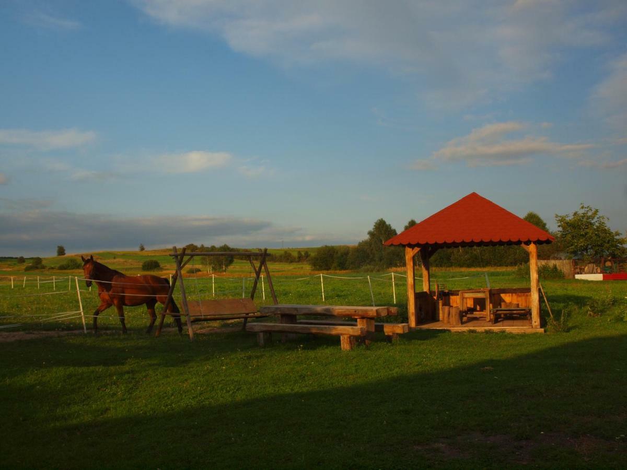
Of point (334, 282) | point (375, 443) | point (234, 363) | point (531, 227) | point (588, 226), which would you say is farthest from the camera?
point (588, 226)

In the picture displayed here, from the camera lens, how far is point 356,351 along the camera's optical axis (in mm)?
11219

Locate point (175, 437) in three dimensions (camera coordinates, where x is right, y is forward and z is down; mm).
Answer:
(-1506, 6098, 2207)

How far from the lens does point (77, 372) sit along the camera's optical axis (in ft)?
30.0

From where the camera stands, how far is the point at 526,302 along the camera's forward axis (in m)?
16.9

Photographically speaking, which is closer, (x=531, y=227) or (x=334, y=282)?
(x=531, y=227)

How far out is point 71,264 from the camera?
69.6 m

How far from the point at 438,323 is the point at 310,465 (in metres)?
11.3

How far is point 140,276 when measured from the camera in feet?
48.8

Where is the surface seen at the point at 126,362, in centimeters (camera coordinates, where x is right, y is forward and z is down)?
(-339, 1016, 232)

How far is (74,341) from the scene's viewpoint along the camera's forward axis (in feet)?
41.2

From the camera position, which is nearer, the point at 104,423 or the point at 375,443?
the point at 375,443

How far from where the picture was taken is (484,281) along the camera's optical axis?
3931 cm

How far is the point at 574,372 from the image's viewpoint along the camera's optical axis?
28.9 ft

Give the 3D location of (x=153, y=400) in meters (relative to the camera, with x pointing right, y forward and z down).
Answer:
(-2.21, 7.71, 2.29)

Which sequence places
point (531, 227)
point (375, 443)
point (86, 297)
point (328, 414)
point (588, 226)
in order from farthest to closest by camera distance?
point (588, 226), point (86, 297), point (531, 227), point (328, 414), point (375, 443)

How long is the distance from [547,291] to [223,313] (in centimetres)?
1910

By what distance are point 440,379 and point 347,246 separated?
7005 centimetres

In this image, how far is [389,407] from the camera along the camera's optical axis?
6.98 meters

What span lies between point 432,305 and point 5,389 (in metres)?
11.9

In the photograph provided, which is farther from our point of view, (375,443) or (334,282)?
(334,282)

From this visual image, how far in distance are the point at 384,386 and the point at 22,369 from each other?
6013 mm

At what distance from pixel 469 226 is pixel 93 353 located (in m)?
9.77
